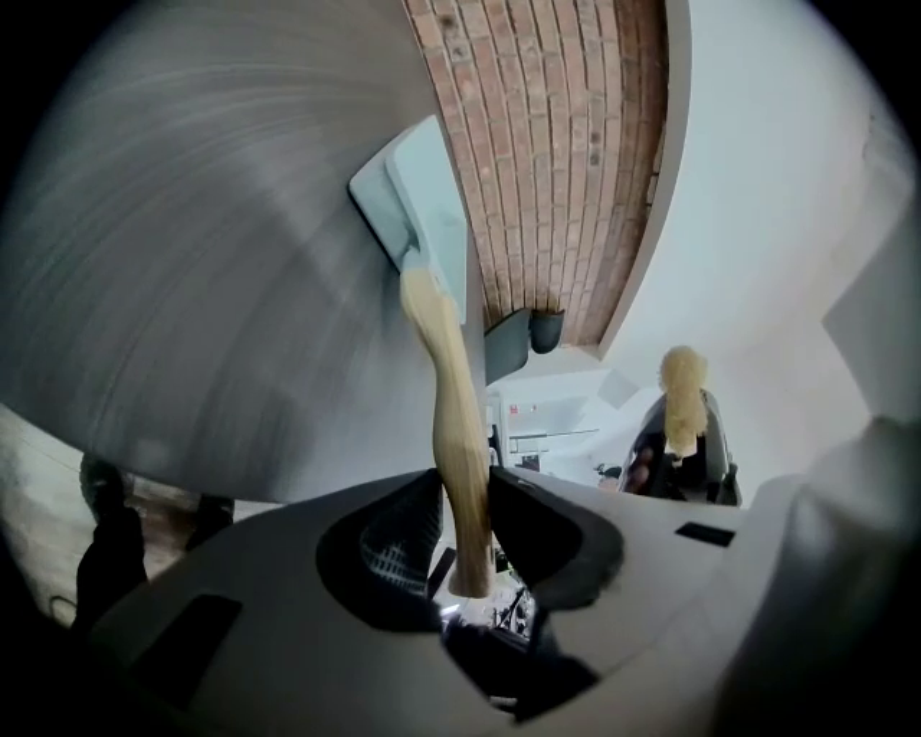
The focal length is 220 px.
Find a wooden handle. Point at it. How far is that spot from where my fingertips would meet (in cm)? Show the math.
Where the fingertips would meet: at (478, 464), depth ≈ 11.0 cm
Wooden handle: at (458, 438), depth ≈ 9.1 cm
Forward = object depth − fingertip depth = 9.1 − 11.0 = -1.9 cm
Right of the fingertips ≈ -1.0 cm
Down from the fingertips ≈ -2.2 cm
Total distance = √(forward² + right² + down²) = √((-1.9)² + (-1.0)² + (-2.2)²) = 3.1 cm
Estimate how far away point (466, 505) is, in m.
0.084
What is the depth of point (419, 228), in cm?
12.1
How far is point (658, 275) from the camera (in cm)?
66.7
